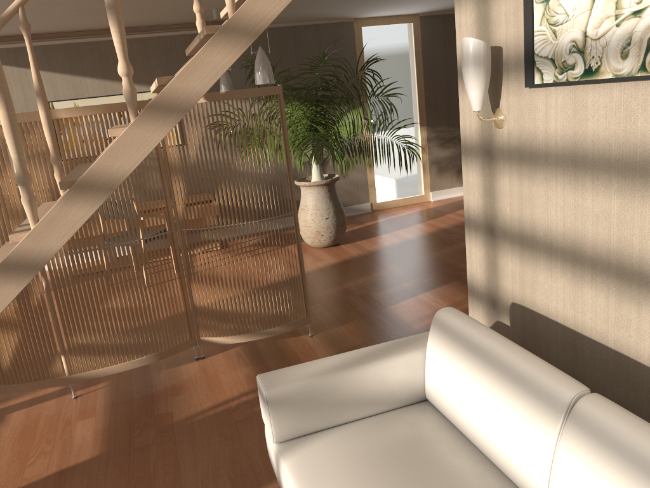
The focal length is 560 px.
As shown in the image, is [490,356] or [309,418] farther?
[309,418]

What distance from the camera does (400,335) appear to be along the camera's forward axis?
3670 millimetres

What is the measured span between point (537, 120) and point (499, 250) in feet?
1.99

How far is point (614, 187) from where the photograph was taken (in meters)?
1.75

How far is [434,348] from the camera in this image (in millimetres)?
2086

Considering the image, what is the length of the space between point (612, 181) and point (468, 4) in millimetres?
1001

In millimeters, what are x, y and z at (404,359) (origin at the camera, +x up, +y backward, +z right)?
(-440, -2138, 300)

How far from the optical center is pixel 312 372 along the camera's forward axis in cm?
208

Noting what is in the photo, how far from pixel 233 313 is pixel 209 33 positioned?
102 inches

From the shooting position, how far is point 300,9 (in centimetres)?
566

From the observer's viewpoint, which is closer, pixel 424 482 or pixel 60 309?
pixel 424 482

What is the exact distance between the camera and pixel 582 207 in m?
1.90

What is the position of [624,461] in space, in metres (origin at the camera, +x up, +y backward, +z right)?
(-0.50, -1.29, 0.69)

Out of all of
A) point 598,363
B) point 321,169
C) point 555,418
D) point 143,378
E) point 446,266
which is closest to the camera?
point 555,418

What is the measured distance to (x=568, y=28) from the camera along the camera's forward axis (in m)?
1.79

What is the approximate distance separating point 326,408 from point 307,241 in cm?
391

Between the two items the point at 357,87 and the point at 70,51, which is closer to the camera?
the point at 70,51

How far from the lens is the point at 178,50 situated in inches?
248

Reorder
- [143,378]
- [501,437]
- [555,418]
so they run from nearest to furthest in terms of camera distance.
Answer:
1. [555,418]
2. [501,437]
3. [143,378]

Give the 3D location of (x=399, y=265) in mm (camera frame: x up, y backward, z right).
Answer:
(-198, -5081, 673)

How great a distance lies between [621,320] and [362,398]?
92 centimetres

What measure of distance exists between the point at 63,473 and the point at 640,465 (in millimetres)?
2423

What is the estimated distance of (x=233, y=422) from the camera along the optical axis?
2.88 metres
